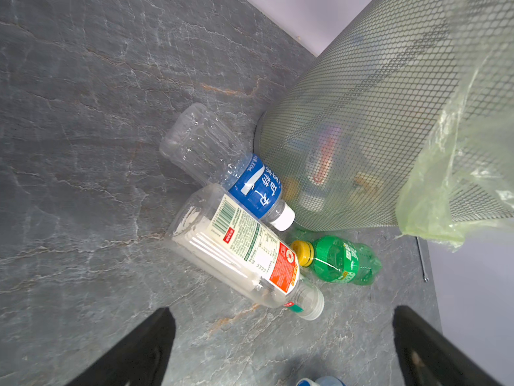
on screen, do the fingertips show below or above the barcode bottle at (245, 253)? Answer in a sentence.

The fingertips appear below the barcode bottle at (245, 253) in the image.

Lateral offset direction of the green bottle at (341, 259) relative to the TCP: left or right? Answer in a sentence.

To reach the green bottle at (341, 259), the hand has to go right.

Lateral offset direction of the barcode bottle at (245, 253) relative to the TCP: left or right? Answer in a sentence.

To reach the barcode bottle at (245, 253), the hand has to go left.

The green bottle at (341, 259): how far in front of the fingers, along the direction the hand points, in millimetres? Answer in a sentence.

The remaining forward travel before the fingers are even with the green bottle at (341, 259) is 171 millimetres.

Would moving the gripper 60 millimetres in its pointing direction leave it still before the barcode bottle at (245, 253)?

Yes

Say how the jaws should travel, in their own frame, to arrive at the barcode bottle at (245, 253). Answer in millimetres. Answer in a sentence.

Using the gripper's own axes, the move from the fingertips to the barcode bottle at (245, 253) is 28 millimetres left, 45 millimetres down and 92 millimetres forward.

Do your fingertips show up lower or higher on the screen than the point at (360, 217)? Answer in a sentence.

The fingertips are lower in the image.

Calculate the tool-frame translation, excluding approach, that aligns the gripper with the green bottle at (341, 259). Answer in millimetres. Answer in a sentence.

The sideways and vertical offset from the gripper's axis to the green bottle at (341, 259) is 88 millimetres right and 123 millimetres down.

